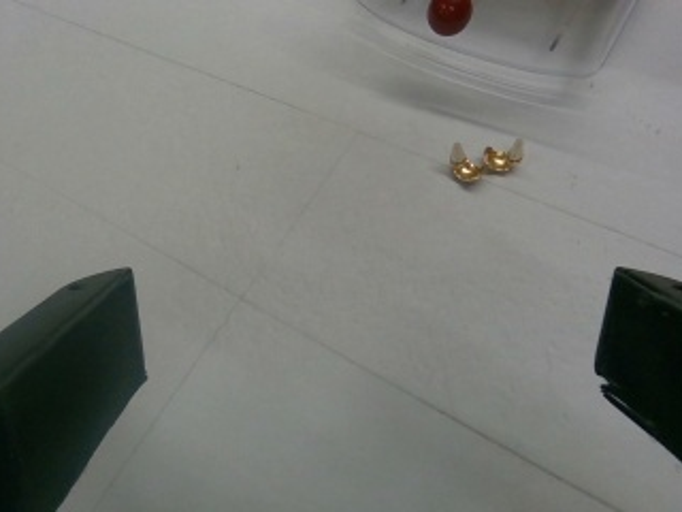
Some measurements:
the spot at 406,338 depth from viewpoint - 17 centimetres
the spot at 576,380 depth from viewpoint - 16 centimetres
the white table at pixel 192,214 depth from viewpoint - 20 centimetres
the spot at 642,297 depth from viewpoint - 8 centimetres
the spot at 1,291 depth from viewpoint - 19 centimetres
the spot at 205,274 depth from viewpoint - 18 centimetres
